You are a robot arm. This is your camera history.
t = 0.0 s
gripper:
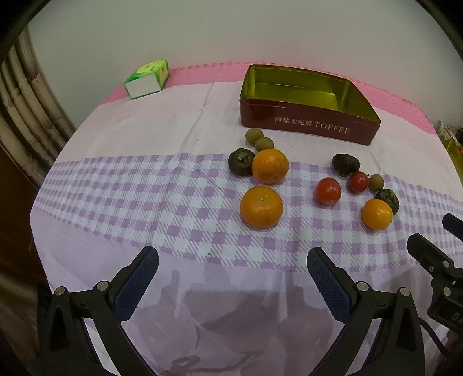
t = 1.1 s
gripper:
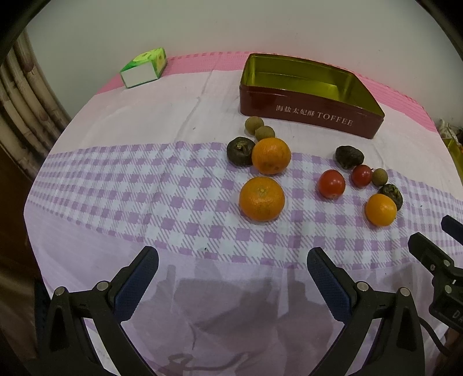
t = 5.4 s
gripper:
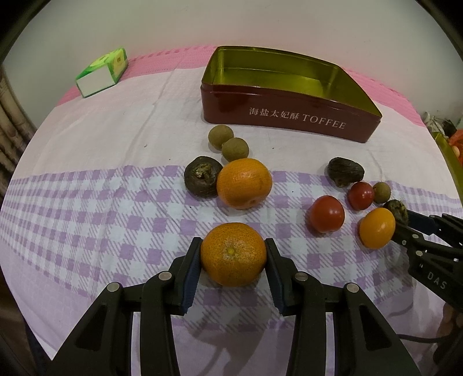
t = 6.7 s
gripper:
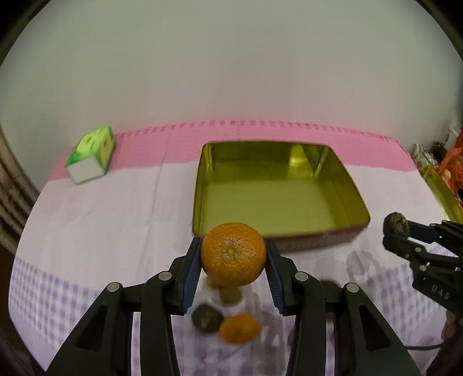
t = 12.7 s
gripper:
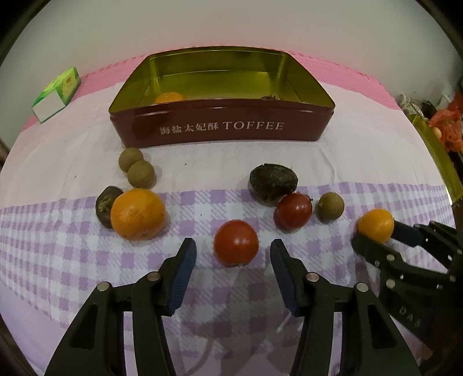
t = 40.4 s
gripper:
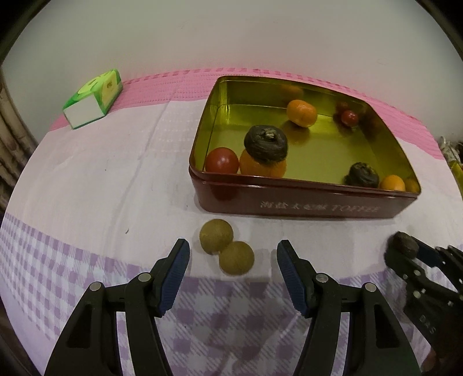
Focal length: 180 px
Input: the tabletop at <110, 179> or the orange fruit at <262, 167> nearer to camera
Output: the orange fruit
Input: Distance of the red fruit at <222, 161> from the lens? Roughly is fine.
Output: 148 millimetres
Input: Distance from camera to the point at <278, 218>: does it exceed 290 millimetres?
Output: nope
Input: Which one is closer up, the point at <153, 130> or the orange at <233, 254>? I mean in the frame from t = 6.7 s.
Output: the orange at <233, 254>
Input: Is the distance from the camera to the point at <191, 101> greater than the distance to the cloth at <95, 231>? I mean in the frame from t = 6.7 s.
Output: yep
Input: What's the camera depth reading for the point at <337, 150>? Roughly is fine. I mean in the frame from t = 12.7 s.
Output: 185 millimetres
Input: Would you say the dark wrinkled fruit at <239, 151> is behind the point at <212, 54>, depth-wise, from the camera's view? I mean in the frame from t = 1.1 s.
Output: nope
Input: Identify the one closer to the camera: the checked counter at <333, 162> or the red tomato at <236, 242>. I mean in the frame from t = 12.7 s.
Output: the red tomato
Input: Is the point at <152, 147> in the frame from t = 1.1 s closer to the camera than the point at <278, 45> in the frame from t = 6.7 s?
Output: yep
